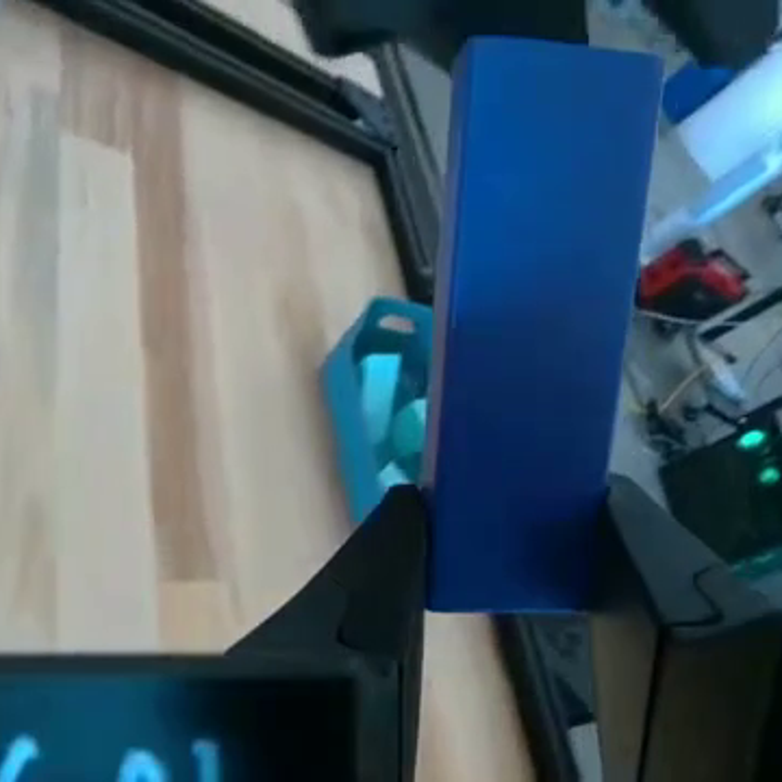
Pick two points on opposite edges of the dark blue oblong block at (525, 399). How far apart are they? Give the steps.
Actual size ≈ 7.4 cm
Edges: (504, 612), (561, 43)
Apparent size = √((561 − 504)² + (612 − 43)²) = 572 px
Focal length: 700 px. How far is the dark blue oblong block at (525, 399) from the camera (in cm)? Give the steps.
Distance from the camera = focal length × actual size / apparent size = 700 × 7.4 / 572 = 9.1 cm
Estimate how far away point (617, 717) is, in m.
0.06
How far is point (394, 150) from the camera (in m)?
0.72
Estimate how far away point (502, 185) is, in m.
0.09
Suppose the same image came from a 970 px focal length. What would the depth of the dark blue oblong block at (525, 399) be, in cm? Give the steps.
Distance from the camera = focal length × actual size / apparent size = 970 × 7.4 / 572 = 12.5 cm
